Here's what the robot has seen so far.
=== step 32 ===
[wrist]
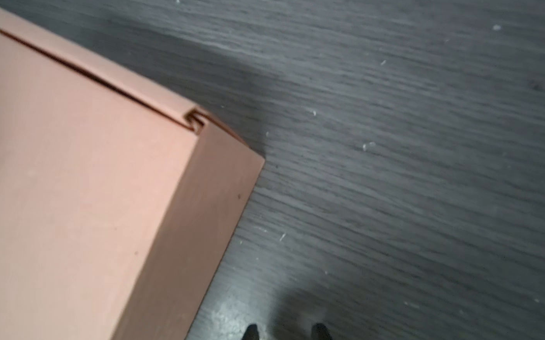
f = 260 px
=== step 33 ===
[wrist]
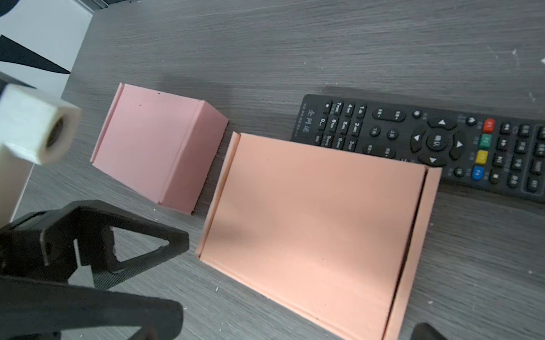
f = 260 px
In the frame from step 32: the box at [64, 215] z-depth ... 3.4 in
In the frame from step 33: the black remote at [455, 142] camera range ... 6.4 in
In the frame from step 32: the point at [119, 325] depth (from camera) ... 3.0 in
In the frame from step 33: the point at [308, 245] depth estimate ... 6.6 in
